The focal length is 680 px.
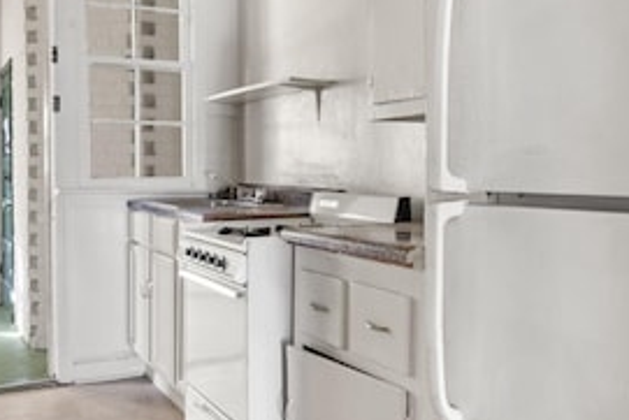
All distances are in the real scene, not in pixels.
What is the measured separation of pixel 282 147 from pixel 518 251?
8.72 feet

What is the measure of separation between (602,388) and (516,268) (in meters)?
0.20

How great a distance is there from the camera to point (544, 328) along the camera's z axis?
3.20 feet

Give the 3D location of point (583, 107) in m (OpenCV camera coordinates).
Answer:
(0.36, -0.14, 0.90)

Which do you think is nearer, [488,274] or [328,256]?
[488,274]

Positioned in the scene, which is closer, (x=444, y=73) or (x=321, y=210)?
(x=444, y=73)

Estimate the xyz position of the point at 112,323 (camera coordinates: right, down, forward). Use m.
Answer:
(-1.11, 0.62, 3.75)

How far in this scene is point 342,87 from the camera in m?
3.07

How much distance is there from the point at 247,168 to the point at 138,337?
3.71ft

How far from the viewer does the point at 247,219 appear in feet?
8.80

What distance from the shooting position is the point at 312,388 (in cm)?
206

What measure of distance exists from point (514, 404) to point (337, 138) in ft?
7.17

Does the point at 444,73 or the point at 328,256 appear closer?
the point at 444,73

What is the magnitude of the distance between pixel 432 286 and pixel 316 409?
3.23 ft

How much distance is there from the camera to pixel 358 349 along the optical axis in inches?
73.3

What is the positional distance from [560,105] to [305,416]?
1.44m

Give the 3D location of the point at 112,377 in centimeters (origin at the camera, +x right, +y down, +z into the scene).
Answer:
(-111, 91, 376)

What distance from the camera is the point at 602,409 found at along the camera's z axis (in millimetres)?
895

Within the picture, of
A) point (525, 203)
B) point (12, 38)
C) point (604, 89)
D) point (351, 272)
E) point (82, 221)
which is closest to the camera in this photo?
point (604, 89)

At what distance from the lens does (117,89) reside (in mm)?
3788

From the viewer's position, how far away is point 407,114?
80.6 inches

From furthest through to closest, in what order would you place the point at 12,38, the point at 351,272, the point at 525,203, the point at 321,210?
the point at 12,38
the point at 321,210
the point at 351,272
the point at 525,203

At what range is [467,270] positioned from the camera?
1116 millimetres
